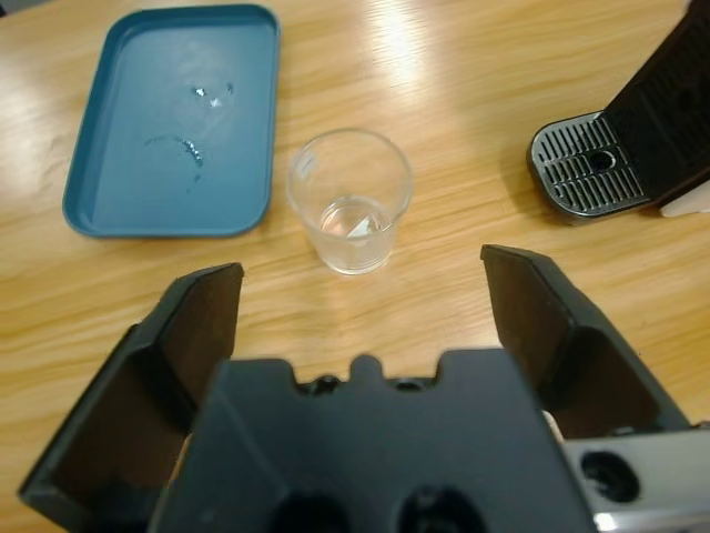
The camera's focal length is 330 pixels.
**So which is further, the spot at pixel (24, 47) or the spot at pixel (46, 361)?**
spot at pixel (24, 47)

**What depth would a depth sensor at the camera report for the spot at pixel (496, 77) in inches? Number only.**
12.0

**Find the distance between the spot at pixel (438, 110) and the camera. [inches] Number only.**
11.7

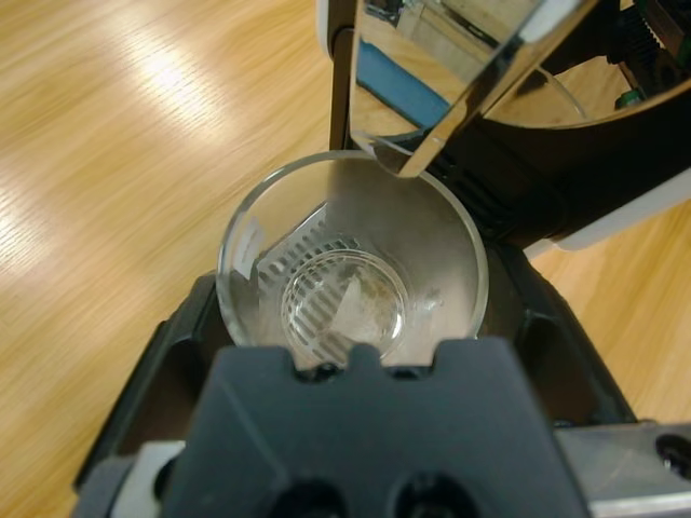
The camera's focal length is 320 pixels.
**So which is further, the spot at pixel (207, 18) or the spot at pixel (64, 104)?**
spot at pixel (207, 18)

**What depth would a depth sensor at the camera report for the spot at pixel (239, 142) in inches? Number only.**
8.5

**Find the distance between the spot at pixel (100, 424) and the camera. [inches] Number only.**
6.3

